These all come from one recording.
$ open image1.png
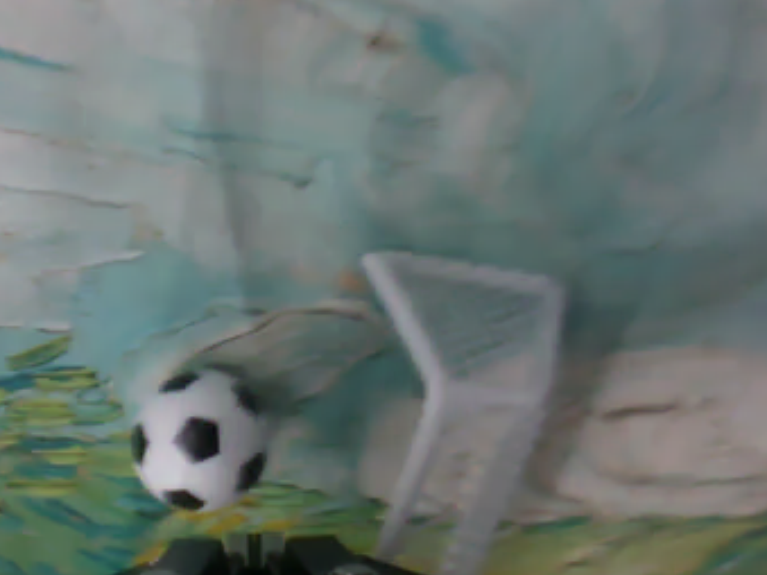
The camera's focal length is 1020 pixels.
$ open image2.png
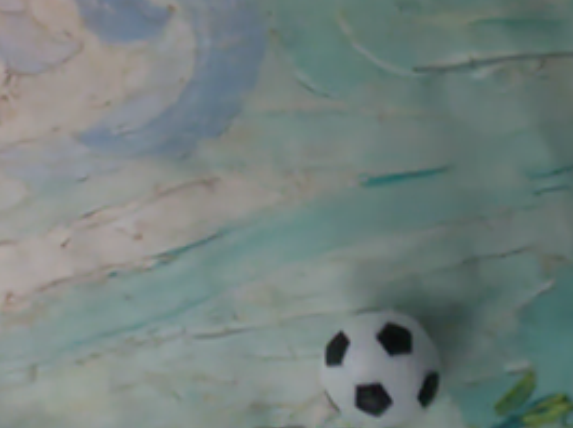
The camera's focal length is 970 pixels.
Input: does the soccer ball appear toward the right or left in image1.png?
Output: Left
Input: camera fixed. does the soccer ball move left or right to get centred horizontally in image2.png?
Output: Left
